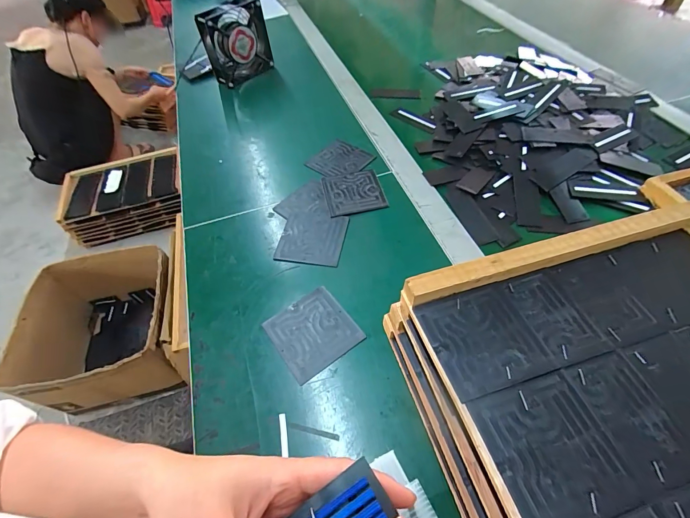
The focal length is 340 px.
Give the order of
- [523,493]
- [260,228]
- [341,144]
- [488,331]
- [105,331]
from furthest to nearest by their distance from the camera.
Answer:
[105,331] > [341,144] > [260,228] > [488,331] > [523,493]

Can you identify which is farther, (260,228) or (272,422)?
(260,228)

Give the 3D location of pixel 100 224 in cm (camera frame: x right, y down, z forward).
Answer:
(-96.0, -13.4, 133.2)

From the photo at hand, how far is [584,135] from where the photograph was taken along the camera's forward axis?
494 mm

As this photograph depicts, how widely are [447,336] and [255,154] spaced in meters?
0.42

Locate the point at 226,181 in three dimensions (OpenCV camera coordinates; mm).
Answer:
(-179, -117, 513)

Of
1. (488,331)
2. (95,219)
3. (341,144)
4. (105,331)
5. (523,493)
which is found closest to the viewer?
(523,493)

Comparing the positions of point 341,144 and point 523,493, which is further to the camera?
point 341,144

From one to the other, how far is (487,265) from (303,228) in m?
0.23

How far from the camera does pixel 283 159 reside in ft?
1.74

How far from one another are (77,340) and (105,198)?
0.55 meters

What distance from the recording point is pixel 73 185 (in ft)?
4.68

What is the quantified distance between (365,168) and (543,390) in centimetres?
36.4

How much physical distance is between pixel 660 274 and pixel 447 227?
204 millimetres

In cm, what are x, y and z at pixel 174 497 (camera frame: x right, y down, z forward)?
(-10.1, 14.0, 19.9)

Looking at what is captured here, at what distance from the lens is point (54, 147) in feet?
4.97

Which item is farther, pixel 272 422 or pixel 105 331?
pixel 105 331

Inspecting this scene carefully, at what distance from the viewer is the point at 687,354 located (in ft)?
0.82

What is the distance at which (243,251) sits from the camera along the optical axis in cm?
42.5

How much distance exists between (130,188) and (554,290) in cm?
153.2

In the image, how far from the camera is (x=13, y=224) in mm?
1474

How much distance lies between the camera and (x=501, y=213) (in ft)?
1.44

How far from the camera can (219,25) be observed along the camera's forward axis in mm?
602
